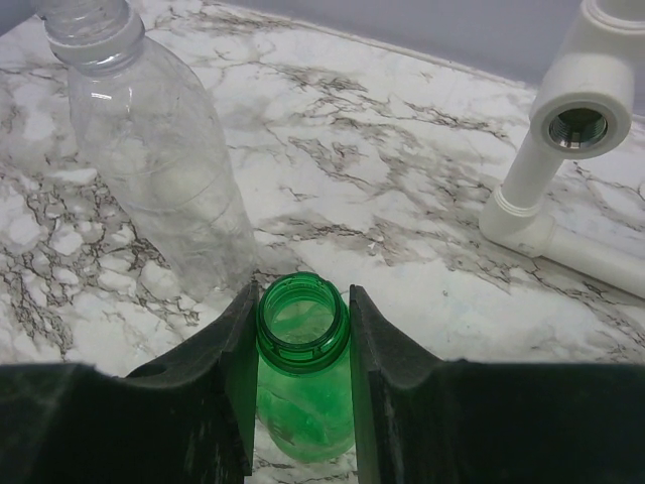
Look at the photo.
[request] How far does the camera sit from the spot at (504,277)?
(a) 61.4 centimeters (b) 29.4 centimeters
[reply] b
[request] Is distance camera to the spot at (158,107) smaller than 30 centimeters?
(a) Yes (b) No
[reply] a
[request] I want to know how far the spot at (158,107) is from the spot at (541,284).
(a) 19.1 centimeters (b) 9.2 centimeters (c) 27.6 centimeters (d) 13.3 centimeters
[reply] c
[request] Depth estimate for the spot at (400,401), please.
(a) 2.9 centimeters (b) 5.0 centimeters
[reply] b
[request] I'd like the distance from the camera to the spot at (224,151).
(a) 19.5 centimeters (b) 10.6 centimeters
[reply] a
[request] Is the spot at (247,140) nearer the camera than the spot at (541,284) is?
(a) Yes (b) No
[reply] b
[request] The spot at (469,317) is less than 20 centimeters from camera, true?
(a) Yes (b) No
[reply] b
